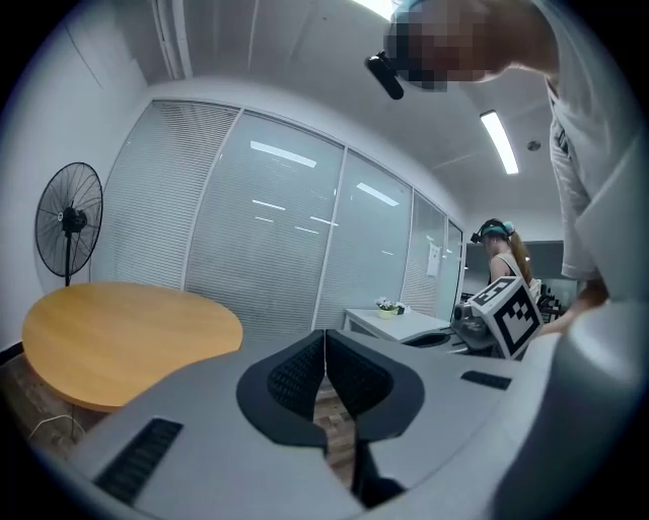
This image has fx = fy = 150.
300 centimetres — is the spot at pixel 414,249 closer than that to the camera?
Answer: yes
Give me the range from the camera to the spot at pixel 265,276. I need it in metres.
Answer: 1.137 metres
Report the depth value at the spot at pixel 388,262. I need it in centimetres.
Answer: 162.9 centimetres
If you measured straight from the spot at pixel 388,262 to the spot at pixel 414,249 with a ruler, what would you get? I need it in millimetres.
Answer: 504 millimetres
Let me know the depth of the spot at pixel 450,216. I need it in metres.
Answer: 2.310 metres
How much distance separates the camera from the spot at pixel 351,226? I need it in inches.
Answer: 56.2 inches
